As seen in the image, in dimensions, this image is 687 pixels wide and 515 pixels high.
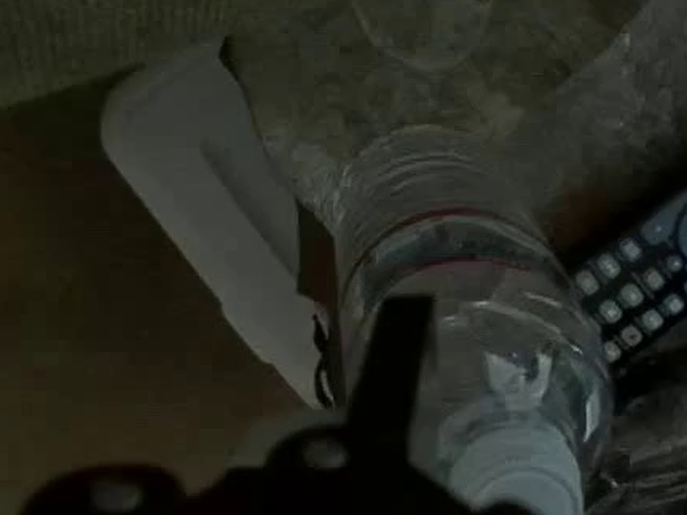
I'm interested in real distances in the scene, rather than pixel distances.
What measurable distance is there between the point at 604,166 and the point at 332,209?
0.098 meters

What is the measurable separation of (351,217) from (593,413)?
10.8 cm

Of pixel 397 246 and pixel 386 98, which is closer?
pixel 397 246

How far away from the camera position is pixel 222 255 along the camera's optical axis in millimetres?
845

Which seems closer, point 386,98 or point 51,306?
point 386,98

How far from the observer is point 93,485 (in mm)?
114

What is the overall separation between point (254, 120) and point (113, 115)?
42.7 cm

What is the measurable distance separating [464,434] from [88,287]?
29.63 inches

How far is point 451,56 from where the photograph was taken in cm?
39.6

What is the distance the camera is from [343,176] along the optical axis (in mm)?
393

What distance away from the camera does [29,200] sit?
94.6 centimetres

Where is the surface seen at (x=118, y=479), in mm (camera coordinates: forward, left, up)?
(115, 20, -20)

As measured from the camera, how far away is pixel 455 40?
0.394 meters

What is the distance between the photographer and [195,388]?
102.8cm

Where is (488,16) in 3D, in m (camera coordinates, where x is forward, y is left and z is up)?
(0.392, -0.049, 0.082)

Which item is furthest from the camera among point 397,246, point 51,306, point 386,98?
point 51,306

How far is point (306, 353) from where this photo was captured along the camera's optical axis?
88.0 centimetres

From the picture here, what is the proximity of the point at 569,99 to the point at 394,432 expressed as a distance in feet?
0.960

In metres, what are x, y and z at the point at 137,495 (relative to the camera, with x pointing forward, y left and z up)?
(0.114, 0.018, -0.022)

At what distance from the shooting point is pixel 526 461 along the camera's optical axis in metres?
0.258

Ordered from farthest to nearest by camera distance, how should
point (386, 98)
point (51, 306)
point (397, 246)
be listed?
point (51, 306) > point (386, 98) > point (397, 246)

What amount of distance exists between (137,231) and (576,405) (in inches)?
28.33
